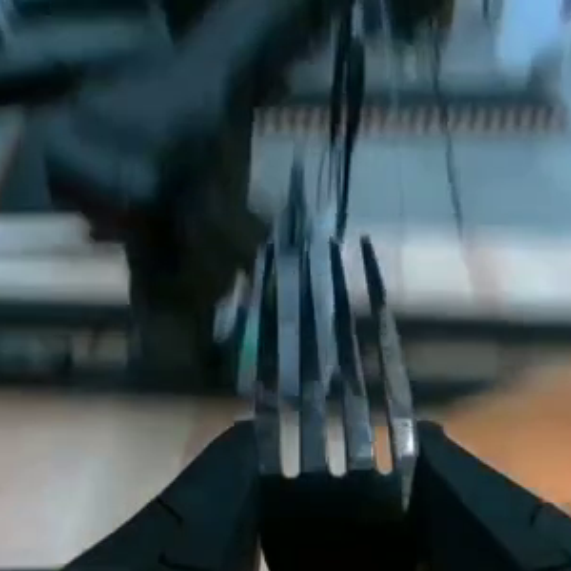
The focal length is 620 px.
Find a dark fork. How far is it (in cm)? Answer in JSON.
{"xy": [334, 522], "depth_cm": 9.0}
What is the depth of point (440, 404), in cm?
33.9
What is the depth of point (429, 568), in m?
0.09
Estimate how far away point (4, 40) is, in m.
0.62
